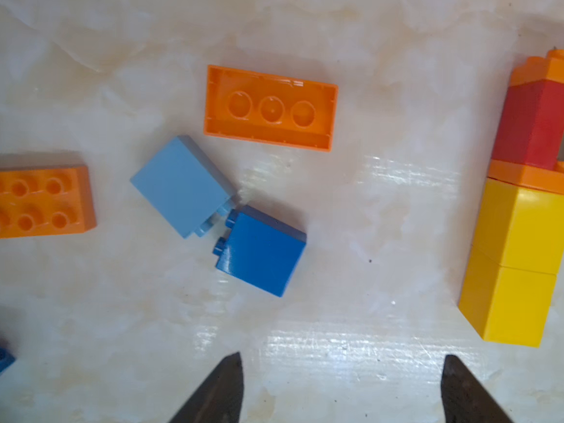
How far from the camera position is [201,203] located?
0.578ft

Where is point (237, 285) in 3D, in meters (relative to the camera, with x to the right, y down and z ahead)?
(-0.023, 0.039, 0.201)

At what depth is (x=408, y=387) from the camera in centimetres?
20.5

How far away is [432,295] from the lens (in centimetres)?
19.1

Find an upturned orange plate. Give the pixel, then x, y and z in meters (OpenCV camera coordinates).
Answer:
[271, 107], at (-0.004, -0.050, 0.167)

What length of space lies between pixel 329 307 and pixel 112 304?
123mm

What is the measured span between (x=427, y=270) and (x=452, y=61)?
0.376ft

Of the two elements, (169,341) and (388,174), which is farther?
(169,341)

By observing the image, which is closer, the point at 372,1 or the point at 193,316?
the point at 372,1

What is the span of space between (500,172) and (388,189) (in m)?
0.06

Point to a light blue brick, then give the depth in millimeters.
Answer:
[182,186], 175 millimeters

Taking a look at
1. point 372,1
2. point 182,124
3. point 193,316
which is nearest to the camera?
point 372,1

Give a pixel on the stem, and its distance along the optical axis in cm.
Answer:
[515,261], 15.3 cm

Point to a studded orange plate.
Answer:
(15, 203)

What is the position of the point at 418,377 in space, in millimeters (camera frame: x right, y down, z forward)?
(87, 98, 203)

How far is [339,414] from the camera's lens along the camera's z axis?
213 millimetres

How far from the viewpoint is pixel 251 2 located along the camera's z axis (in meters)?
0.17

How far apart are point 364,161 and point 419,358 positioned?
0.400 feet

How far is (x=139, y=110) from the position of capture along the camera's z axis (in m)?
0.18

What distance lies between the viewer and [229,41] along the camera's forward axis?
0.563ft

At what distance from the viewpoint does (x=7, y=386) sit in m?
0.23
